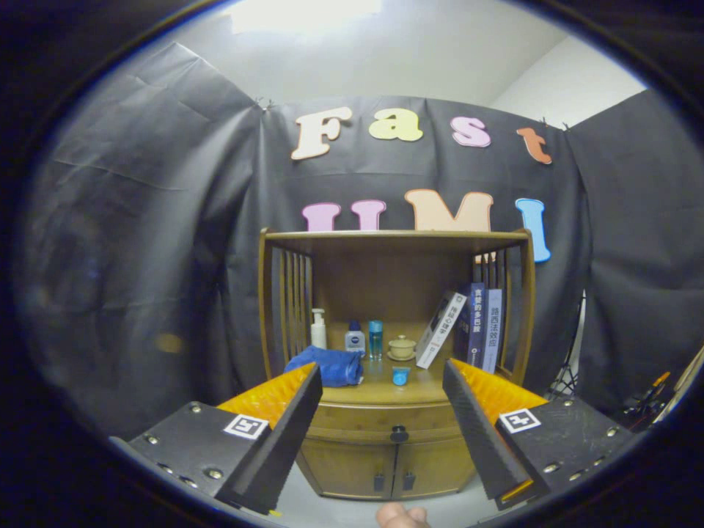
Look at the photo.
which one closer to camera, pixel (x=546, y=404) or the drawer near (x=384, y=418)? Pixel (x=546, y=404).
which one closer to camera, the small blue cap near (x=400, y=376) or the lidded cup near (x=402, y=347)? The small blue cap.
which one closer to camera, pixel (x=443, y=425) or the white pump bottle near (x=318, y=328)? Pixel (x=443, y=425).
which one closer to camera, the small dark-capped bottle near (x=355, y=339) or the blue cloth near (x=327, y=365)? The blue cloth.
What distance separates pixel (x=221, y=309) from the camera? 80.1 centimeters.
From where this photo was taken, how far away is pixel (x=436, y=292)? 75.6 centimeters.
